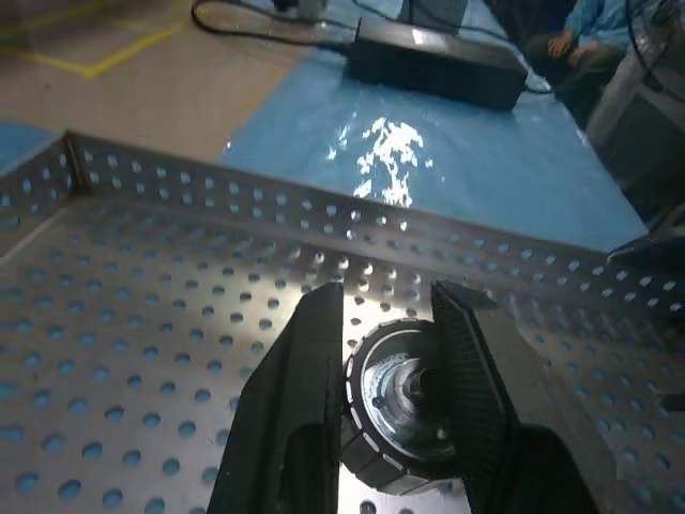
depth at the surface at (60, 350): 17.6cm
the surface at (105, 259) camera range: 21.6cm
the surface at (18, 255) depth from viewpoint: 21.0cm
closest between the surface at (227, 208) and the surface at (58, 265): The surface at (58, 265)
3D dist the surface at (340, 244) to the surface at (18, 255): 16.8cm
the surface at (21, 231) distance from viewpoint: 21.6cm
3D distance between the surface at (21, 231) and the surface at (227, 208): 10.6cm
